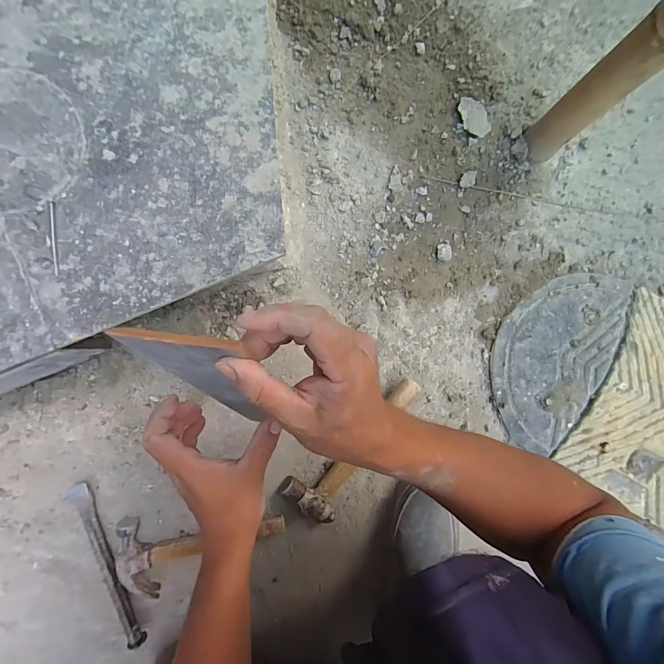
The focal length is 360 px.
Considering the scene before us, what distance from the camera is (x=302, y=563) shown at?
0.56 m

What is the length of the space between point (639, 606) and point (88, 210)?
1.756ft

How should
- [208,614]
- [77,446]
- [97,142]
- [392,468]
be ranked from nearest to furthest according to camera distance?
1. [392,468]
2. [208,614]
3. [97,142]
4. [77,446]

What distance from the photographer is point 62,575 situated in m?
0.48

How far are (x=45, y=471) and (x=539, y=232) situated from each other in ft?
2.70

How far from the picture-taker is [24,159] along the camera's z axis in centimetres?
37.3

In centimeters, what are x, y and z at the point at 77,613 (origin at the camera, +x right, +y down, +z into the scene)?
(-34.7, 38.4, 48.6)

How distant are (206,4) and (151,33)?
66 millimetres

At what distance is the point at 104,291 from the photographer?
0.37 m

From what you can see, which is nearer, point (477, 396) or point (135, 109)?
point (135, 109)

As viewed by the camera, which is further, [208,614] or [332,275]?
[332,275]

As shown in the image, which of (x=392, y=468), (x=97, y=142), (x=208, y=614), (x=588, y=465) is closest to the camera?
(x=392, y=468)

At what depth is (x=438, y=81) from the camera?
60.6 centimetres

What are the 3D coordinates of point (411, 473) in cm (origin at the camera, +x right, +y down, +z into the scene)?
(5.8, 10.2, 25.7)

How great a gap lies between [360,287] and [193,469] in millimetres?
374

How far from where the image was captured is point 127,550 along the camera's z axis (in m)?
0.47

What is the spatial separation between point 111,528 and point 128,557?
1.76 inches

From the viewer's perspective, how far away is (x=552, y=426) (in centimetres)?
56.3

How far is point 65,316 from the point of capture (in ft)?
1.22

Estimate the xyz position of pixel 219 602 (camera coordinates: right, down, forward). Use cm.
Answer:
(-8.9, 21.6, 28.4)

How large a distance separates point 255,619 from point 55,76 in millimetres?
749

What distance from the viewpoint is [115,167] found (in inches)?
14.78

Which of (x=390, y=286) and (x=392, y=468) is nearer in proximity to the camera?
(x=392, y=468)
